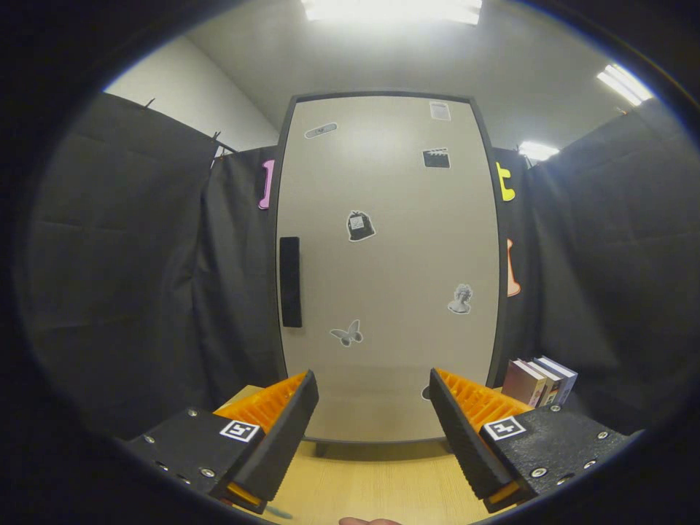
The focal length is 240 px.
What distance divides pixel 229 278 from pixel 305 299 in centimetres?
90.7

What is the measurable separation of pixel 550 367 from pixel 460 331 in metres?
0.29

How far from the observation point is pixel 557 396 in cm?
27.3

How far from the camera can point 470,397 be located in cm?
9.4

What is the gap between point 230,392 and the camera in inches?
36.45

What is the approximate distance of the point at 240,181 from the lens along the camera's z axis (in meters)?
1.15

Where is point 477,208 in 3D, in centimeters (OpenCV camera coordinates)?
(19.1, -9.8, 32.0)

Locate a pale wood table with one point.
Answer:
(372,485)

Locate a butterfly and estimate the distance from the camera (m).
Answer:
(348, 335), 0.337 m

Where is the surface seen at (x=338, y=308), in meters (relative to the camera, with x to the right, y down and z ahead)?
(-0.017, 0.077, 0.341)

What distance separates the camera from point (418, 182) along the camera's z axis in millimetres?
333

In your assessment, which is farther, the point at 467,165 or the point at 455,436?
the point at 467,165

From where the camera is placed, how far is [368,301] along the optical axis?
1.107 feet

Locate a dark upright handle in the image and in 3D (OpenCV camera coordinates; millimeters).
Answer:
(290,281), at (-86, 31, 335)

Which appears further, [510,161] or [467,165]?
[510,161]

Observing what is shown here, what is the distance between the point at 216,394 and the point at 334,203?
123.6 cm

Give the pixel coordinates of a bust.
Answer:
(460, 299)

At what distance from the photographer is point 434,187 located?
0.33 metres

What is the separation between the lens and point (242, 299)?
42.09 inches

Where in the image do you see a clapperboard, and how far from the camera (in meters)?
(436,157), 0.329 meters

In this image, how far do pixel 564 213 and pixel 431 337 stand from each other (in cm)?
99.3

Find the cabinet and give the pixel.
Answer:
[386,270]

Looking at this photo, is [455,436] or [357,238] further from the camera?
[357,238]
